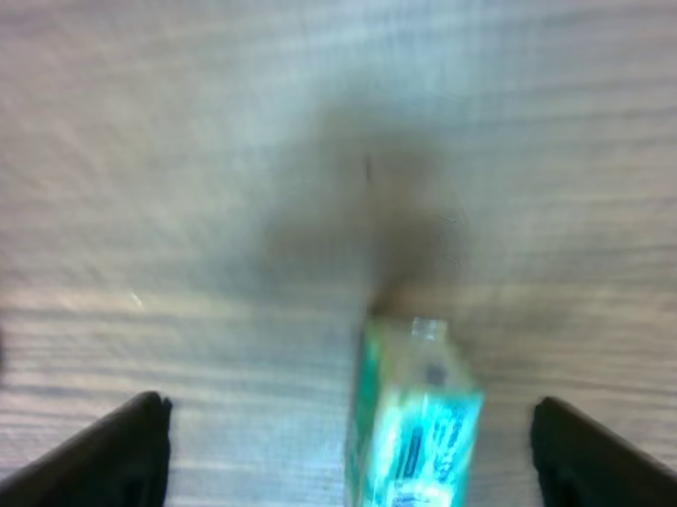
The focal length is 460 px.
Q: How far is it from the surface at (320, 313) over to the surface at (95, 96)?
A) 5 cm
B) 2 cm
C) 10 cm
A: C) 10 cm
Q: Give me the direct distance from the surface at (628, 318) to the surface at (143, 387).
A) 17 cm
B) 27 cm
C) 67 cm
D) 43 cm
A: A) 17 cm
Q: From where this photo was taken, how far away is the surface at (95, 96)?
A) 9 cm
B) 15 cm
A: B) 15 cm
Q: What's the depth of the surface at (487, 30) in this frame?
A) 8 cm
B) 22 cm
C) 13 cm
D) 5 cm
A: C) 13 cm
